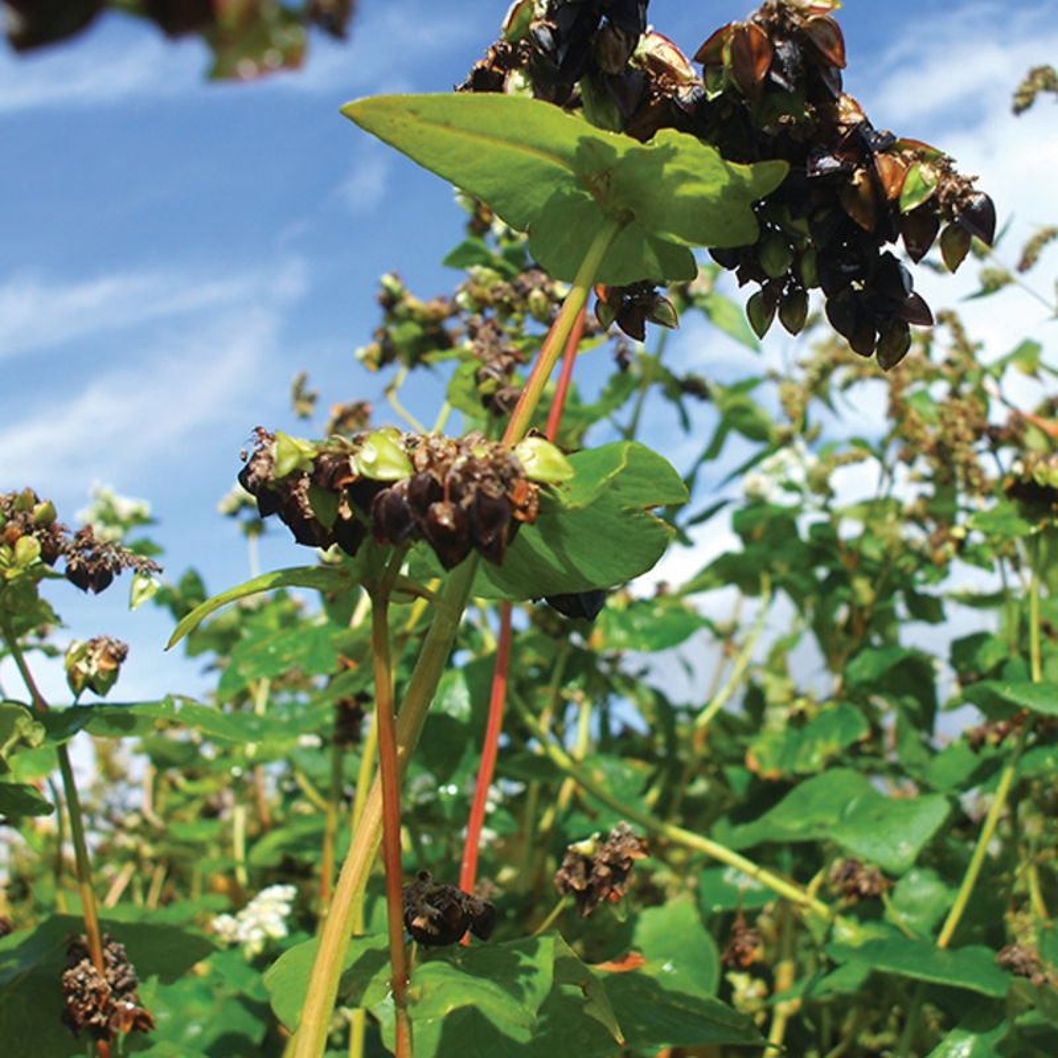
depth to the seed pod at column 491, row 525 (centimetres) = 14
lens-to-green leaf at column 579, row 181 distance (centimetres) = 16
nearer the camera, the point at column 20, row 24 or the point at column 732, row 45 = point at column 20, row 24
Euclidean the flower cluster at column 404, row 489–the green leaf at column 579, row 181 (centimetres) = 4
